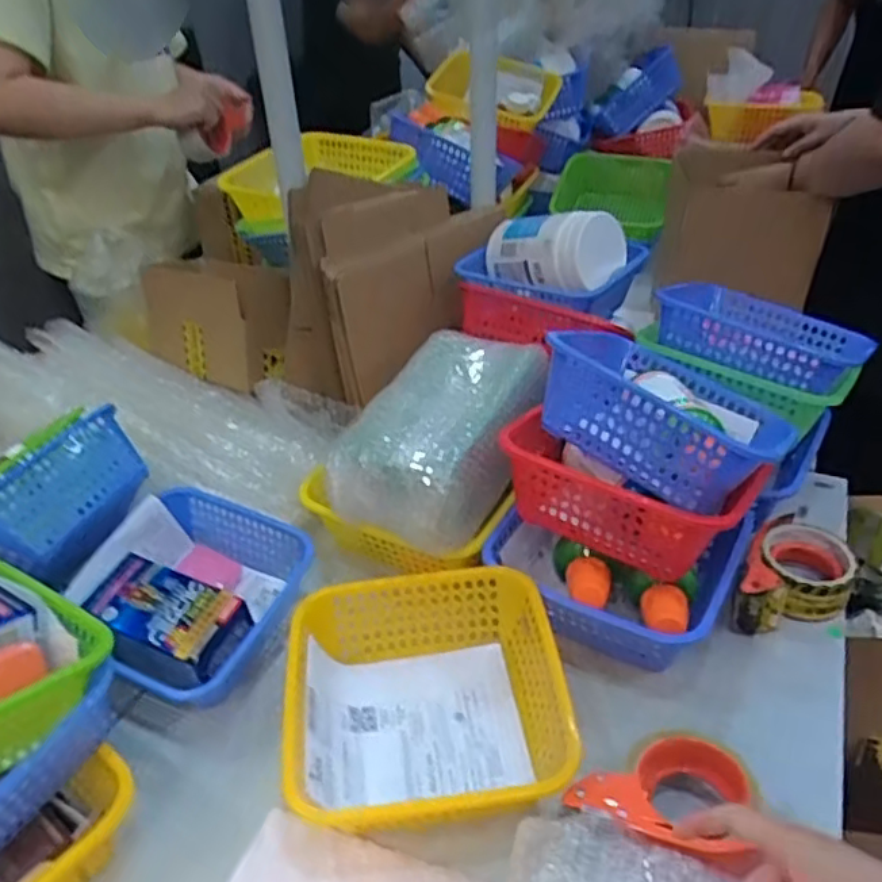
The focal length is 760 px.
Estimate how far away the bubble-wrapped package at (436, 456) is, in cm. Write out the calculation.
Edge pixels: (489, 339), (405, 542)
Actual size ≈ 23.5 cm
Size in pixels = √((489 − 405)² + (542 − 339)²) = 220 px
Distance = focal length × actual size / size in pixels = 760 × 23.5 / 220 = 81.2 cm
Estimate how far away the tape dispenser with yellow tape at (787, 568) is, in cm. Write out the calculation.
Edge pixels: (740, 577), (856, 576)
Actual size ≈ 11.8 cm
Size in pixels = √((856 − 740)² + (577 − 576)²) = 116 px
Distance = focal length × actual size / size in pixels = 760 × 11.8 / 116 = 77.3 cm
